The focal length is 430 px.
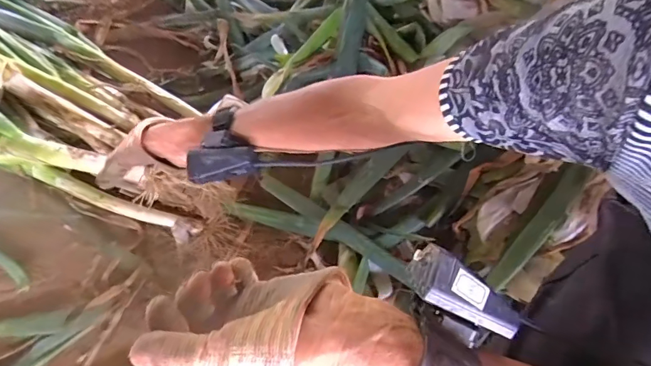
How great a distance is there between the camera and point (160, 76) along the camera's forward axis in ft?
2.812

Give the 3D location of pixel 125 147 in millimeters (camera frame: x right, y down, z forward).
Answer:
(-227, -40, 493)

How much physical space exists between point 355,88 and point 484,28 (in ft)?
1.404

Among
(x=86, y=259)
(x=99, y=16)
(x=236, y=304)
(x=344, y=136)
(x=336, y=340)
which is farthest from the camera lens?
(x=99, y=16)

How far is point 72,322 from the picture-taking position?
0.666m

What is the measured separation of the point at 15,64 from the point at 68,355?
0.478 meters

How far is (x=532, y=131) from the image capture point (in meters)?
0.263

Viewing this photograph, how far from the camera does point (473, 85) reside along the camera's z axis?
0.271 meters

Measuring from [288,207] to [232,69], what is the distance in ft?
1.007

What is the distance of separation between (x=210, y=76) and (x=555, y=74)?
2.479 ft

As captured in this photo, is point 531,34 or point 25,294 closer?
point 531,34

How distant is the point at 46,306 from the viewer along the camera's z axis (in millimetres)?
673

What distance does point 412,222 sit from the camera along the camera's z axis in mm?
750

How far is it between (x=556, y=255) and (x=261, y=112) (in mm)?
495

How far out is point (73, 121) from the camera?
27.92 inches

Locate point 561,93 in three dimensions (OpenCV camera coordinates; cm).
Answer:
(12.3, -4.7, 22.7)

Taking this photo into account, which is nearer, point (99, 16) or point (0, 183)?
point (0, 183)

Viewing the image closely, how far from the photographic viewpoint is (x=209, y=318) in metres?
0.282

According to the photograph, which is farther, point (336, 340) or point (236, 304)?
point (236, 304)

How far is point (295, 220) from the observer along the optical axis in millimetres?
747

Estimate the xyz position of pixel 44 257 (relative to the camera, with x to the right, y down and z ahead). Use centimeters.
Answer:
(-46.0, 12.2, 70.8)

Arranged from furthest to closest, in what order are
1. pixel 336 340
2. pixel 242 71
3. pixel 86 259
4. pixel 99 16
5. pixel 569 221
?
1. pixel 99 16
2. pixel 242 71
3. pixel 86 259
4. pixel 569 221
5. pixel 336 340

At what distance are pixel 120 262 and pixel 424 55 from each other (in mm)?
608
